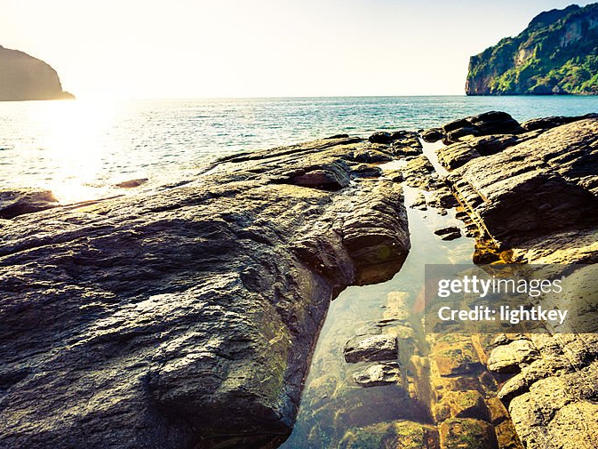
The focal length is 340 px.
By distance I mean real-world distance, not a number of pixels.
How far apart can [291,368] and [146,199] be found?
720cm

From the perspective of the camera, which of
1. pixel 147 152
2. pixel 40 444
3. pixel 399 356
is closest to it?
pixel 40 444

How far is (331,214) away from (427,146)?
24.8 m

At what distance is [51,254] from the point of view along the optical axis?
7.85 metres

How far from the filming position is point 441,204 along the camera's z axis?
15.6m

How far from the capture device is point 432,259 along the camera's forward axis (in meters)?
11.2

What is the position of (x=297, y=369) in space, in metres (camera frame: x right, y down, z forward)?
(0.04, 2.85, 7.02)

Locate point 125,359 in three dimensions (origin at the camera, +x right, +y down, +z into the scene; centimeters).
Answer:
(-276, 216, 607)

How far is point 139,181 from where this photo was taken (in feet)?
69.9

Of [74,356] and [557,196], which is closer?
[74,356]

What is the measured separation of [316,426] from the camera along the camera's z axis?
6.27 m

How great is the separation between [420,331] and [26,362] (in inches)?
296

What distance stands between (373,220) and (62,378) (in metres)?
9.06

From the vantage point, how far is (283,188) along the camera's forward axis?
1349 cm

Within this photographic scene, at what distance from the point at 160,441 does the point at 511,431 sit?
217 inches

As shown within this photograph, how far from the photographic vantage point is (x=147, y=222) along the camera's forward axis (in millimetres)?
9137

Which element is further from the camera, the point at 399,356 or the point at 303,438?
the point at 399,356

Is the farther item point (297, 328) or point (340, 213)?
point (340, 213)

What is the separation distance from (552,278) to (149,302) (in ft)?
30.9

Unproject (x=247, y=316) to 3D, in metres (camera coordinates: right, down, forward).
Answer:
(-0.92, 1.74, 6.81)

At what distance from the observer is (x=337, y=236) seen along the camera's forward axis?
11127 mm

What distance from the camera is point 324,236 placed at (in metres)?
10.6

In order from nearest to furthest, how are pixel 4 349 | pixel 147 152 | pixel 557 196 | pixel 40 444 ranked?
pixel 40 444 → pixel 4 349 → pixel 557 196 → pixel 147 152
